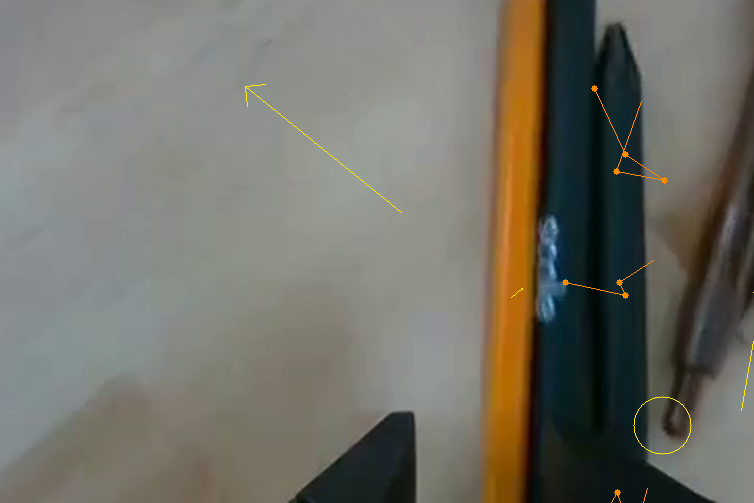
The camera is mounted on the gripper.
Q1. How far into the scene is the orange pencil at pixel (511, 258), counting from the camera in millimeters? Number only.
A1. 121

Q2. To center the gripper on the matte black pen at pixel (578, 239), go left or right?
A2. right

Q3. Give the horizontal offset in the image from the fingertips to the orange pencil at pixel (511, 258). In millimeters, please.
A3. right by 6

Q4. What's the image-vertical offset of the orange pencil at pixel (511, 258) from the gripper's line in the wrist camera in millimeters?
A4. up by 26

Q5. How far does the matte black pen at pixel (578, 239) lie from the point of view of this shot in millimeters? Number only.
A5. 123

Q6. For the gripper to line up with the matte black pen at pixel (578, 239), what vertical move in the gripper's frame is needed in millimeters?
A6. up by 28

